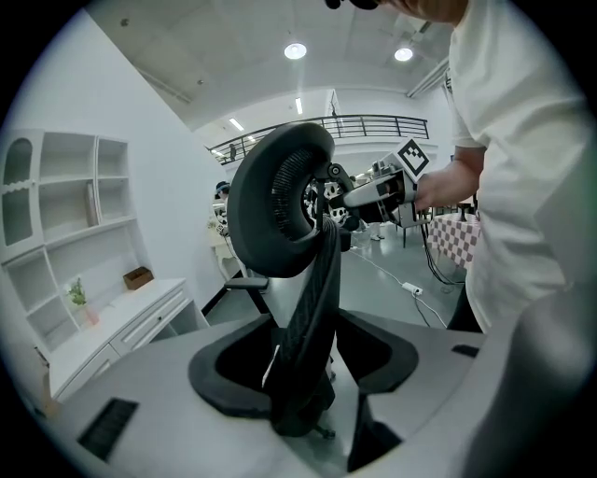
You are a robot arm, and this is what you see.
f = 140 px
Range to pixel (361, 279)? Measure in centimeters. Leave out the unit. 179.4
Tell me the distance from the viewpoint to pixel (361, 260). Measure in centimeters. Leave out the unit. 233.6
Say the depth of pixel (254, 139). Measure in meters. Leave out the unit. 4.314
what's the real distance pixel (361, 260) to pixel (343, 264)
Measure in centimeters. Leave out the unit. 33.8
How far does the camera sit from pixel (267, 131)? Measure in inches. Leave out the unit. 167.3
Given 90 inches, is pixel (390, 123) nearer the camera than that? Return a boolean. false
